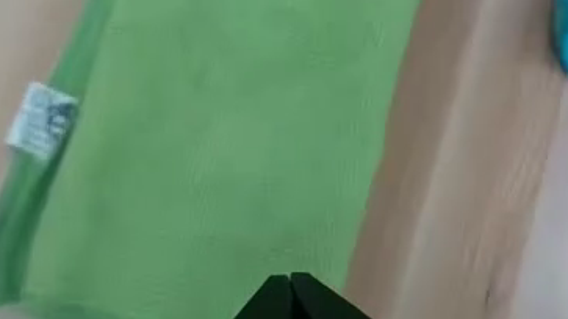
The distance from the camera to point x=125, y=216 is 12.8 cm.
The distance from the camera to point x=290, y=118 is 15.0 cm.
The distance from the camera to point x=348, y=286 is 16.8 cm.
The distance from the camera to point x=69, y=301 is 12.5 cm.
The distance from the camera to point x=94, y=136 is 13.3 cm.
